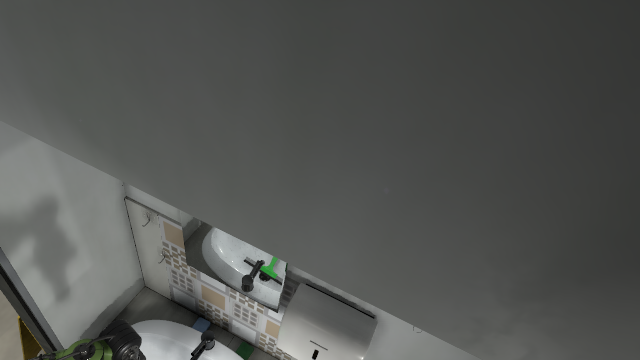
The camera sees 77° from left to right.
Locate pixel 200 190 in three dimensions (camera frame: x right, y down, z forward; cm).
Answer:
(-14.4, 1.3, 48.6)

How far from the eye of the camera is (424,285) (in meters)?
0.421

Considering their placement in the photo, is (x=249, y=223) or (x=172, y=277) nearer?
(x=249, y=223)

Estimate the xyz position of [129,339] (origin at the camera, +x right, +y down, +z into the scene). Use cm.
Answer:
(-38.4, 32.2, 81.3)

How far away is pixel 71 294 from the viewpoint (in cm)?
116.1

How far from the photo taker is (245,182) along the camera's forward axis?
1.449ft

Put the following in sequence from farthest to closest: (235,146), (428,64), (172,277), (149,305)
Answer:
1. (149,305)
2. (172,277)
3. (235,146)
4. (428,64)

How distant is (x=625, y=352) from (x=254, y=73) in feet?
1.357

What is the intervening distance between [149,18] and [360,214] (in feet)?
0.869

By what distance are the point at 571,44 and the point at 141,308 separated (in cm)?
157.8

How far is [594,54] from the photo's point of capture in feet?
0.779

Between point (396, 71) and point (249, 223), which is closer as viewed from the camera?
point (396, 71)

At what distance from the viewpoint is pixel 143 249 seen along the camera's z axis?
1.357m

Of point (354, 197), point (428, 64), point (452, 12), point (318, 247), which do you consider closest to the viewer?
point (452, 12)

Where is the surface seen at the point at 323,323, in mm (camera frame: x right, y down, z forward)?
(9, 358, 1005)

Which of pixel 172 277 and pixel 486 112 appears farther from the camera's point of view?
pixel 172 277

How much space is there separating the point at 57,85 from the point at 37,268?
2.390 ft

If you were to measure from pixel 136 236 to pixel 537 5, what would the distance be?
133.8 centimetres

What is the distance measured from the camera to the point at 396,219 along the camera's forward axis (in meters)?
0.382

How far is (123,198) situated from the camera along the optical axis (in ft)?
3.938

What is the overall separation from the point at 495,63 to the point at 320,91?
0.133 m

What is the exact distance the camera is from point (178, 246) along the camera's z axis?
48.86 inches

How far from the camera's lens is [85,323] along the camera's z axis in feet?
4.211
